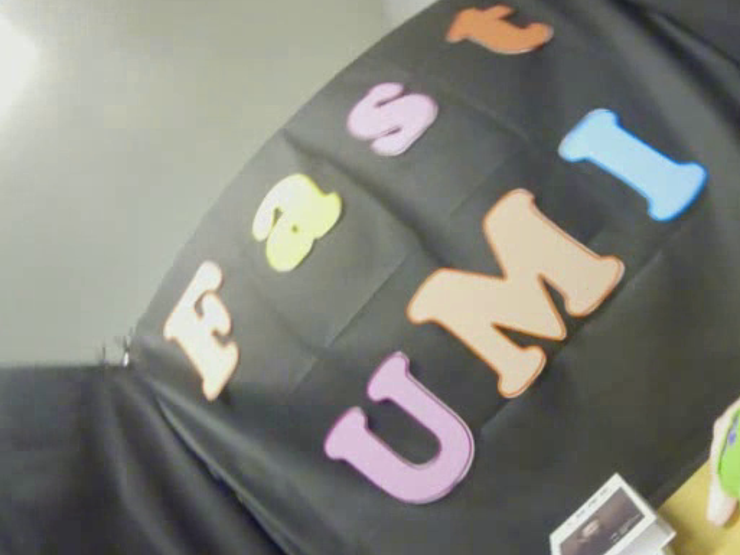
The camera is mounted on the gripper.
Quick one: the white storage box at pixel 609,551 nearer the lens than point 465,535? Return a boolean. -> true
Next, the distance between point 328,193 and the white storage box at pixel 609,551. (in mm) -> Close to 1099mm.
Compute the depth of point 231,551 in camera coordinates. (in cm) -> Maybe 94cm.
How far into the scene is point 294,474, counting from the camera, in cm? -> It's roughly 109cm from the lens.
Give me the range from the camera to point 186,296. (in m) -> Approximately 1.40m.
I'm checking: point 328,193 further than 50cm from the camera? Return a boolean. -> true
